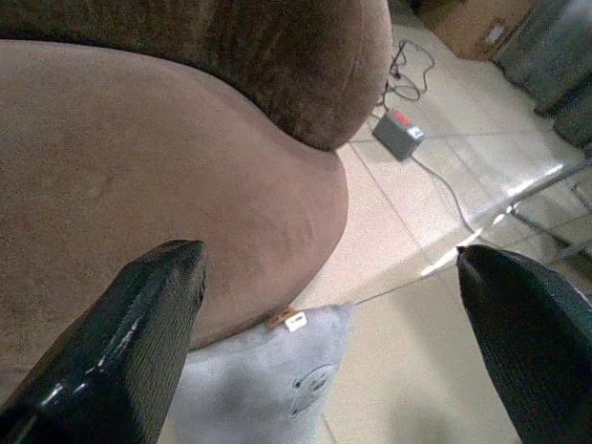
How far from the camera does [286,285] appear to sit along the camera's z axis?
0.530m

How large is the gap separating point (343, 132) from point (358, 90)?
8.3cm

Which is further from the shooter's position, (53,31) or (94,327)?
(53,31)

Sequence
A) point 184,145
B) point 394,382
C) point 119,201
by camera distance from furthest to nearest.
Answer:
point 394,382, point 184,145, point 119,201

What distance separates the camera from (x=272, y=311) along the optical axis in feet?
1.711

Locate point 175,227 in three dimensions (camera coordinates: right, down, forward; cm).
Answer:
(-14.4, 0.7, 46.5)

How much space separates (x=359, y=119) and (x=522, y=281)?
624 mm

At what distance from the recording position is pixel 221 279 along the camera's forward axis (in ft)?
1.540

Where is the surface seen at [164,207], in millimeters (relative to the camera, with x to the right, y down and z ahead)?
(-159, -17, 472)

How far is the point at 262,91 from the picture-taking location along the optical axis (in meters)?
0.694

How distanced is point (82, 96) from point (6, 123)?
104 mm

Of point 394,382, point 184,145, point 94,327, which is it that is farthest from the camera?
point 394,382

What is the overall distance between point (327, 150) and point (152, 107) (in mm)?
310

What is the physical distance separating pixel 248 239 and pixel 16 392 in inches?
17.80

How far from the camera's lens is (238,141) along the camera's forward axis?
60.6 cm

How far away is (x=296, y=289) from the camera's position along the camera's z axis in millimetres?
550

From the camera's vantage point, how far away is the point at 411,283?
44.23 inches

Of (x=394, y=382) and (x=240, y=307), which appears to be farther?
(x=394, y=382)

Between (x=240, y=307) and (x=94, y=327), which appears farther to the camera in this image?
(x=240, y=307)

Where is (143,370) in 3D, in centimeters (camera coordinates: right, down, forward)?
(-2.6, 2.6, 6.7)

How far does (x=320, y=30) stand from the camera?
0.597 m

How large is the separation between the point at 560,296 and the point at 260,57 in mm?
674

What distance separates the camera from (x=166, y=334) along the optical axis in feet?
0.252
